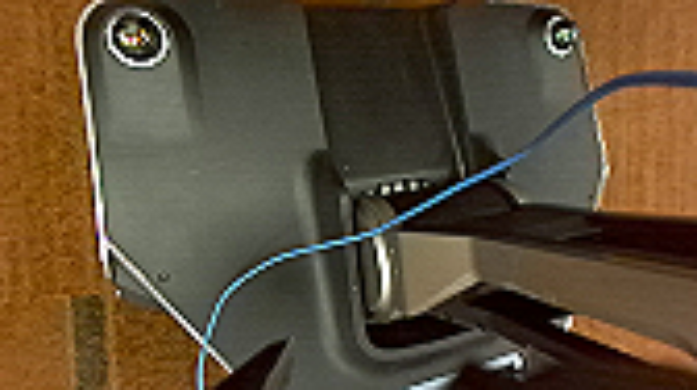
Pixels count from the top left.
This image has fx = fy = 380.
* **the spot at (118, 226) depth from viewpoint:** 0.350 meters
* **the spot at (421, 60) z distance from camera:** 0.503 meters
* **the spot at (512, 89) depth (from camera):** 0.503 meters
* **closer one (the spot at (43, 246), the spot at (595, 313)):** The spot at (595, 313)
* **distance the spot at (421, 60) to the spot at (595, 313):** 0.401 meters
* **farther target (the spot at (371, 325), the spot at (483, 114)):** The spot at (483, 114)
